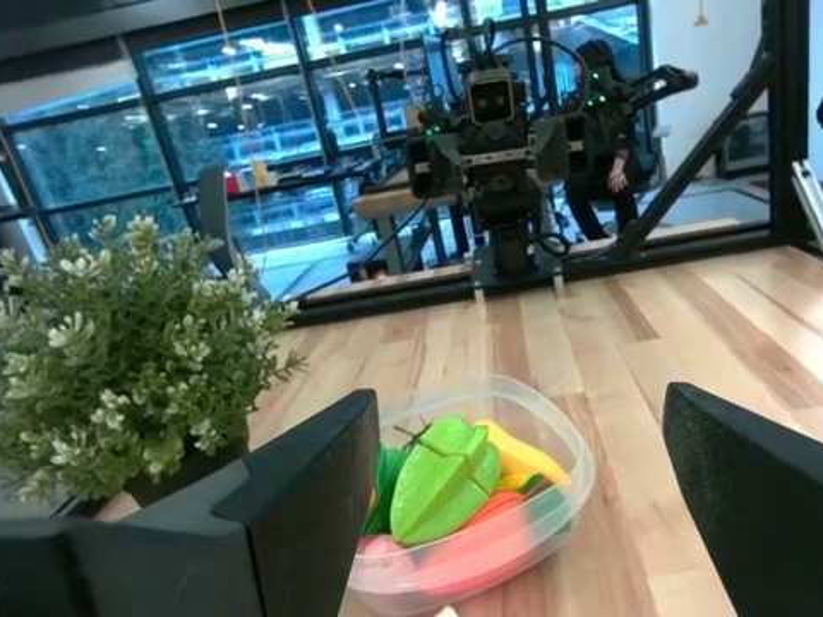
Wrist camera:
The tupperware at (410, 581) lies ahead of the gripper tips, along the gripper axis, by 119 mm.
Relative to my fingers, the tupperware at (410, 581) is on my left.
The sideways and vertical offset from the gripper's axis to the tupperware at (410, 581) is 39 mm to the left and 166 mm down.
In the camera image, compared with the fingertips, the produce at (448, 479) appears lower.
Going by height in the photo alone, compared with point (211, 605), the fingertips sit higher.
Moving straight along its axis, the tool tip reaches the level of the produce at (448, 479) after 152 mm.
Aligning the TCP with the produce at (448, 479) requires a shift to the left.
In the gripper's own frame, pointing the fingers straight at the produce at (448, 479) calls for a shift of 21 mm to the left and 128 mm down.
